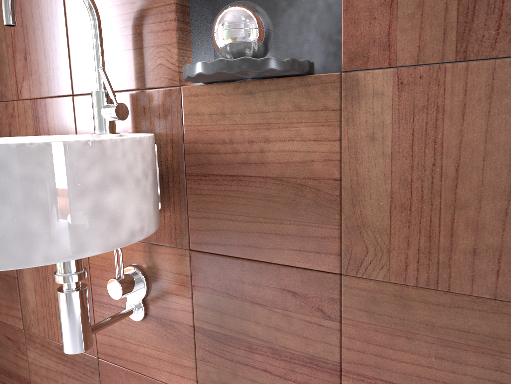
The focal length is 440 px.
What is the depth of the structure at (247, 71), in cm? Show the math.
Edges: (183, 73), (313, 62)
Actual span ≈ 22.2 cm
Span in pixels = sqrt((313 - 183)^2 + (73 - 62)^2) = 130 px
Depth = focal length * actual span / span in pixels = 440 * 22.2 / 130 = 75.1 cm
